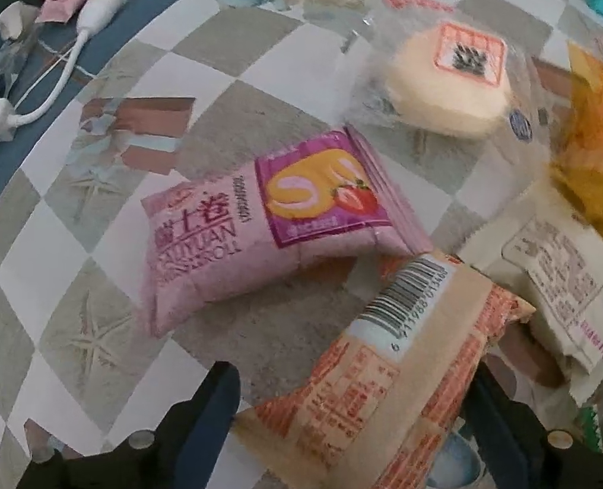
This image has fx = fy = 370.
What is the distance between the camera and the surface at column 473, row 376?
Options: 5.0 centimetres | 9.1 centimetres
9.1 centimetres
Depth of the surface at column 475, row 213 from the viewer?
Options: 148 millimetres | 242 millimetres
148 millimetres
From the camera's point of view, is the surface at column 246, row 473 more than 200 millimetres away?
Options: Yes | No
No
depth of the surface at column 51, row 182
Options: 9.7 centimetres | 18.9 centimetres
18.9 centimetres
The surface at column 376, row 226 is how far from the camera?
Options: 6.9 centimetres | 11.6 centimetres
11.6 centimetres
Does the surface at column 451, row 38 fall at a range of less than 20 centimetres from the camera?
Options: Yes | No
Yes
